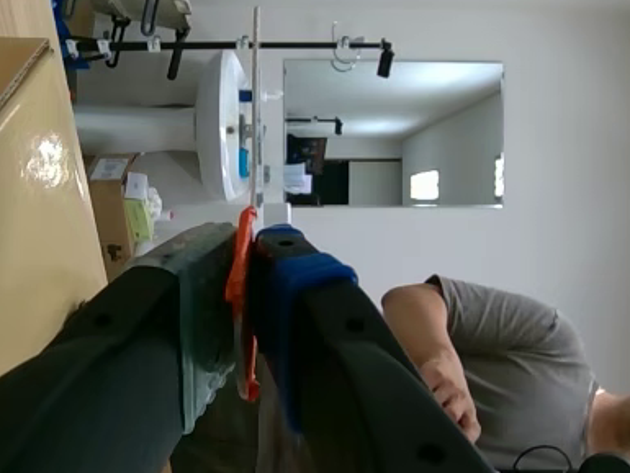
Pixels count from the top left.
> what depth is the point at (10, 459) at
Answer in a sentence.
The point at (10, 459) sits 2.4 inches from the camera.
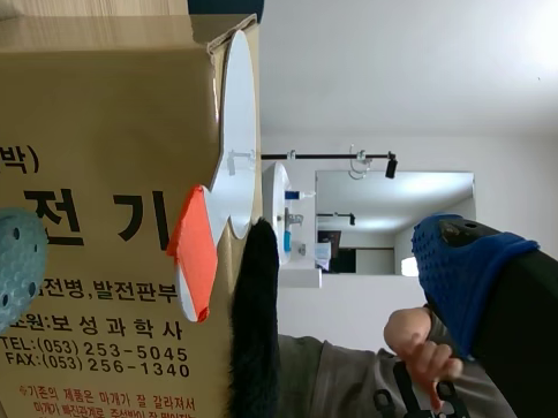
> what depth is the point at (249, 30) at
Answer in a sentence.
The point at (249, 30) sits 7.0 inches from the camera.
